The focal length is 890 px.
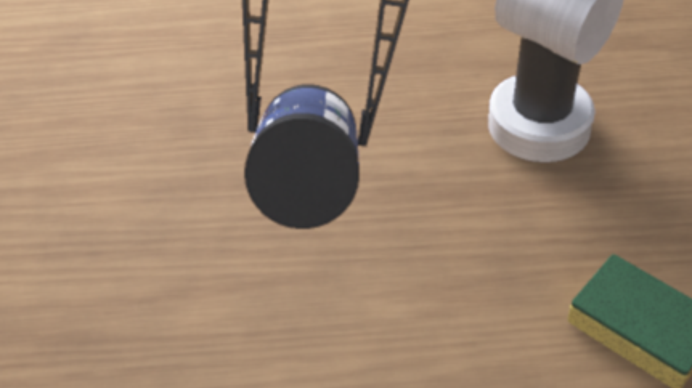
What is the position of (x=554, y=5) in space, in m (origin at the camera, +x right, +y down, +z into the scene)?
(0.178, -0.161, 0.754)

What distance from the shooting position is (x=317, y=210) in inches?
20.53

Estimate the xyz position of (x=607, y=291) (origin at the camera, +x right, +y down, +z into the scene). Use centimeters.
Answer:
(21.5, 8.0, 73.1)

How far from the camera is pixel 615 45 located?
3.245ft

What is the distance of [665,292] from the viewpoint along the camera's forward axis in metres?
0.728

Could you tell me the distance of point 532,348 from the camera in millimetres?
732

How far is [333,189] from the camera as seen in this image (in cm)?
51.8

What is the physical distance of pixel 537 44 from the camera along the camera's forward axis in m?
0.796

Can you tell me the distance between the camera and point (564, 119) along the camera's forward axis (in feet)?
2.826

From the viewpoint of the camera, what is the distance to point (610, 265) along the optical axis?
749 millimetres

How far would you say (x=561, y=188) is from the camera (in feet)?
2.785
